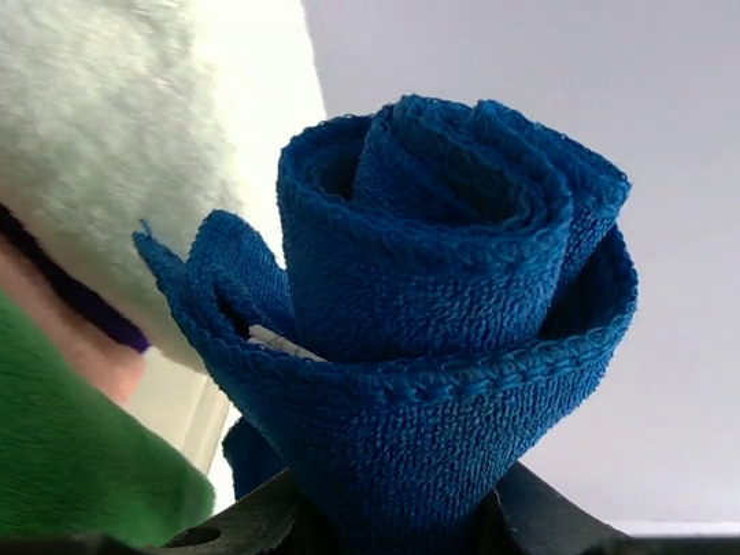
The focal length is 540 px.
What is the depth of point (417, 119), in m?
0.073
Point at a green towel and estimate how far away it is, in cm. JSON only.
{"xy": [82, 469], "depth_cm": 12.8}
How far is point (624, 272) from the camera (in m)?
0.083
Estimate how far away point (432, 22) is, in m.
0.269
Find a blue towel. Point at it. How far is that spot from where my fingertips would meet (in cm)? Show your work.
Where the fingertips would meet: at (416, 421), depth ≈ 14.8 cm
Blue towel: at (459, 281), depth ≈ 6.4 cm
Forward = object depth − fingertip depth = 6.4 − 14.8 = -8.4 cm
Right of the fingertips ≈ 1.0 cm
Down from the fingertips ≈ -3.1 cm
Straight-line distance = √(forward² + right² + down²) = √((-8.4)² + 1.0² + (-3.1)²) = 9.0 cm
